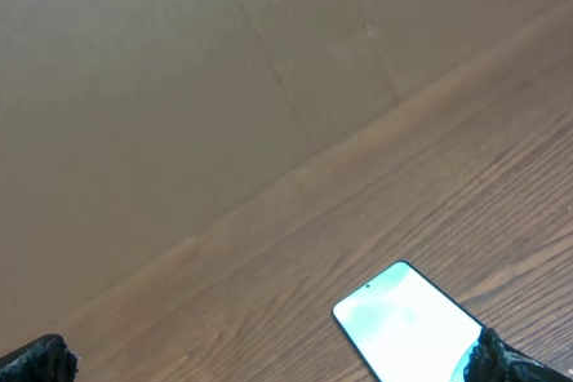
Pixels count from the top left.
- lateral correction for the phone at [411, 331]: Right.
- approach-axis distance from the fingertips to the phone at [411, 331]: 15 cm.
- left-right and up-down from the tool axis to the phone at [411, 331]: Right by 9 cm / down by 13 cm.
